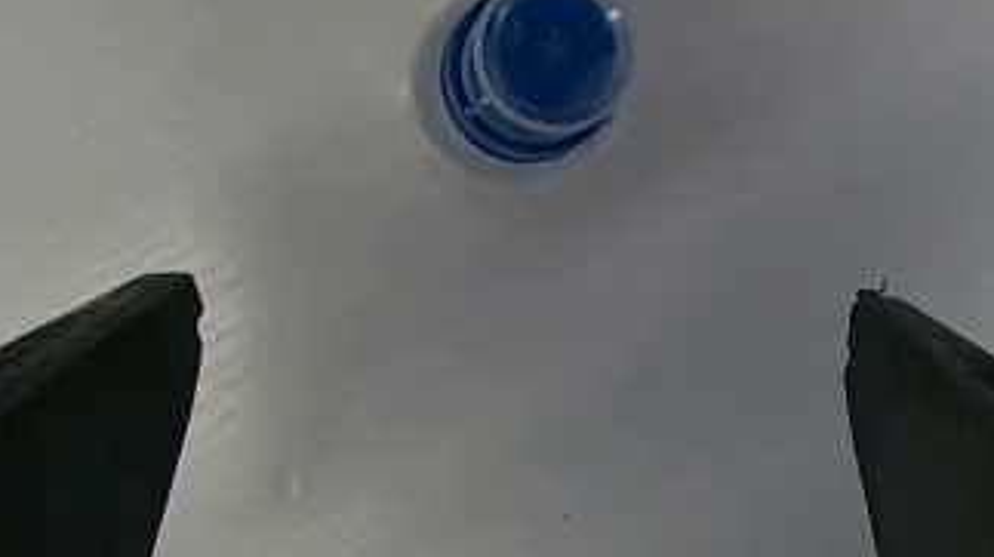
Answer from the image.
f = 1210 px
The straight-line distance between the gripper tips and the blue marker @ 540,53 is 1.5 in.
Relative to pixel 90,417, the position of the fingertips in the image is higher.
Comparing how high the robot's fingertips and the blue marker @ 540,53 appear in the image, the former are lower.
